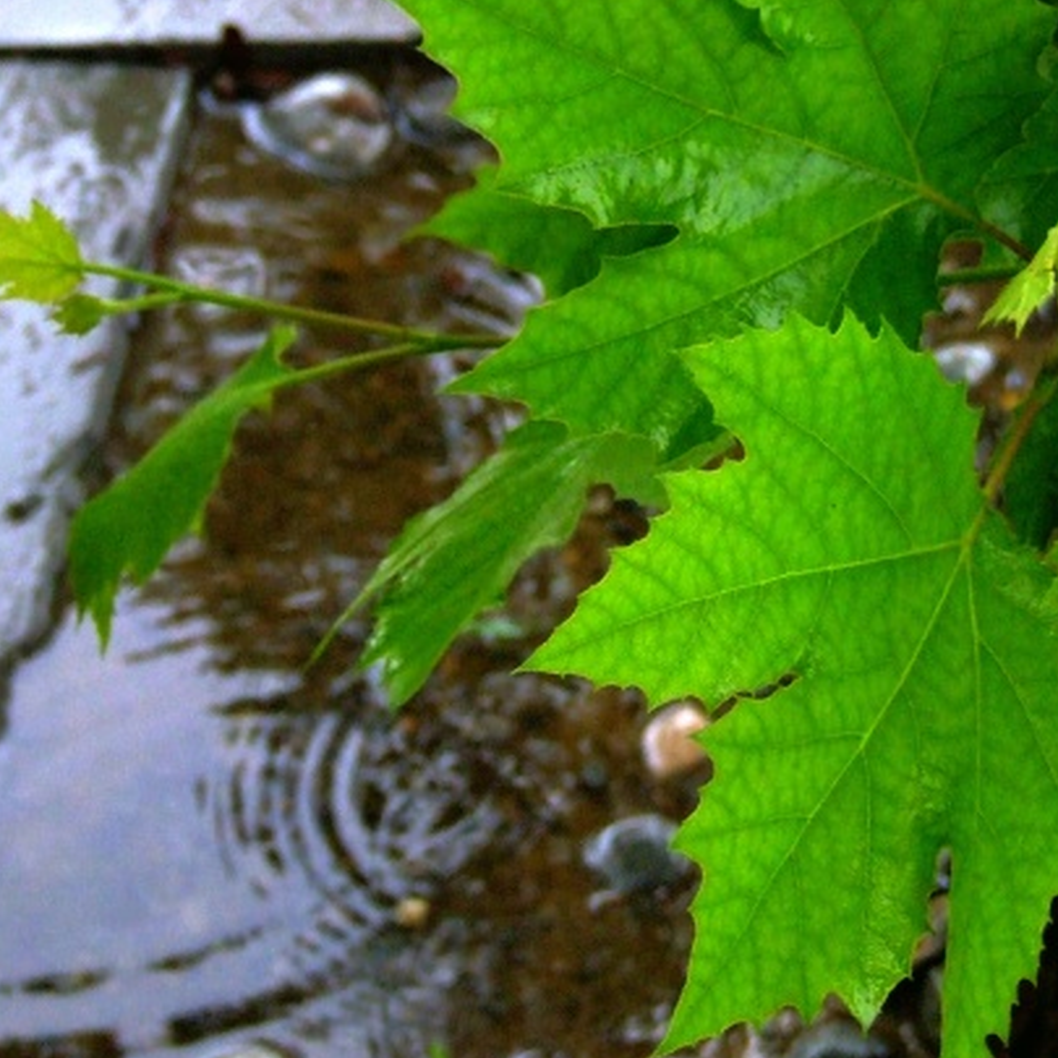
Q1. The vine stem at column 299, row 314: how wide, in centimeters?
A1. About 0.3 cm.

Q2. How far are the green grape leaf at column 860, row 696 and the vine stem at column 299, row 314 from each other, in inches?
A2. About 8.3 in.

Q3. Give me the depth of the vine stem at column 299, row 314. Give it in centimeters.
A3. About 59.2 cm.

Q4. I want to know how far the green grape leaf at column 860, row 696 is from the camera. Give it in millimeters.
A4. About 435 mm.

